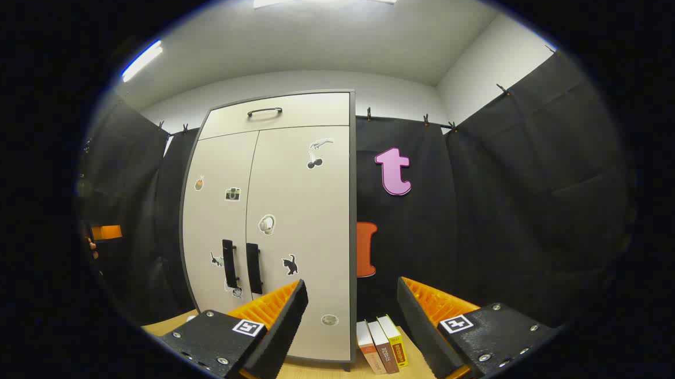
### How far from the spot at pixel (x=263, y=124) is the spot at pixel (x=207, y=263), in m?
about 0.502 meters

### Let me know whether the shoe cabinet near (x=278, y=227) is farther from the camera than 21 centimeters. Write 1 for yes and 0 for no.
1

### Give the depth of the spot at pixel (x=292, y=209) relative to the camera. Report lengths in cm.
about 43.3 centimeters

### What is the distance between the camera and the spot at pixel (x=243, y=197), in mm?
about 449 millimeters

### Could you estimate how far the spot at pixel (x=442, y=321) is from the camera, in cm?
about 6.1 centimeters

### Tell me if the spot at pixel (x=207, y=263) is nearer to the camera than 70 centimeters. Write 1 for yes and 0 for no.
1

